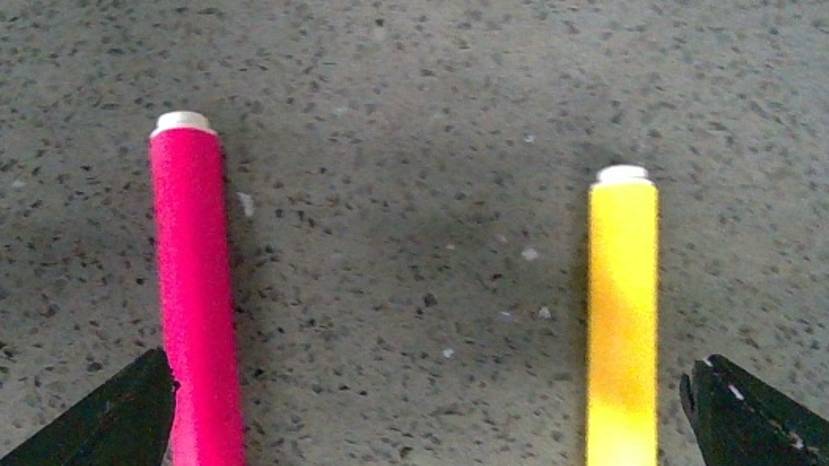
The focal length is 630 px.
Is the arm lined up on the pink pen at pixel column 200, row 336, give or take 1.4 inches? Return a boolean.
false

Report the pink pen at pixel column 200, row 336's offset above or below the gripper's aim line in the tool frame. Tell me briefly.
Shift 0.8 inches down.

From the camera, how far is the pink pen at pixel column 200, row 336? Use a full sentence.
The pink pen at pixel column 200, row 336 appears at a camera distance of 5.5 inches.

